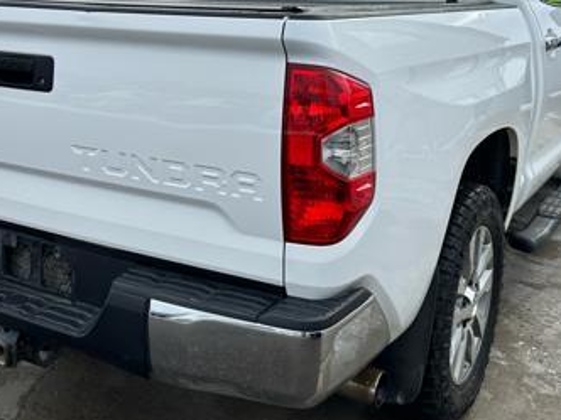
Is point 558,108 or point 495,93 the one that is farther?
point 558,108

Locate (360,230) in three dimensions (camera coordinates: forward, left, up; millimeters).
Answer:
(2087, -205, -50)

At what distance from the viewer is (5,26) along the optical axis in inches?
92.8

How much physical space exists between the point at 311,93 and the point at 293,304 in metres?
0.55

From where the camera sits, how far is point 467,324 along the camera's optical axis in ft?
10.0

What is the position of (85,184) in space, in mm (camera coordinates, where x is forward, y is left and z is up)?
(2338, 579, 75)

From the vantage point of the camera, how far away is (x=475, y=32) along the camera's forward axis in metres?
2.74

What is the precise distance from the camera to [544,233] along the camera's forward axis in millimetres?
3858

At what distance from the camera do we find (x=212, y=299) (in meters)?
2.11

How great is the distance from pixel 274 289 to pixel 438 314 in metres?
0.79

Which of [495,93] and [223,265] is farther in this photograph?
[495,93]

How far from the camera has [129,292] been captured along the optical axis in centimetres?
217

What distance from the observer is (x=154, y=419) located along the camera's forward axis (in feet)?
10.3

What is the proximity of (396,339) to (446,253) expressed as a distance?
0.34 m

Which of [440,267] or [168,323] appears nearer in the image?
[168,323]

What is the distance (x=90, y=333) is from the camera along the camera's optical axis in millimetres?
2275

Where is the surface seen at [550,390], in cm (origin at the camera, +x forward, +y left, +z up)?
(346, -111, -74)

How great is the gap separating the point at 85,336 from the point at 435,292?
43.5 inches

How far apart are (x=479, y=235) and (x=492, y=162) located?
16.3 inches

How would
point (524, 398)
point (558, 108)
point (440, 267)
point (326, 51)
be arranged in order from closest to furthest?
point (326, 51) → point (440, 267) → point (524, 398) → point (558, 108)

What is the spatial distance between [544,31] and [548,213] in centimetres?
103

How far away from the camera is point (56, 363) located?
139 inches

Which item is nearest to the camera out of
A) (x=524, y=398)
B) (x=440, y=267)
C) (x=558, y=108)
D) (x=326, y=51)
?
(x=326, y=51)
